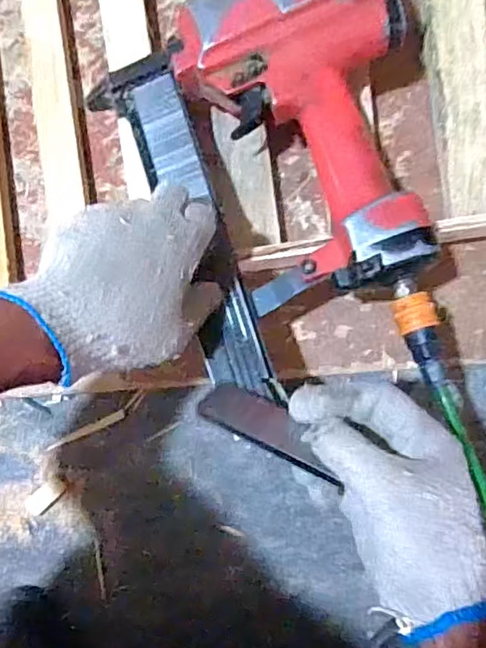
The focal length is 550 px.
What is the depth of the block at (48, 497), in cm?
51.8
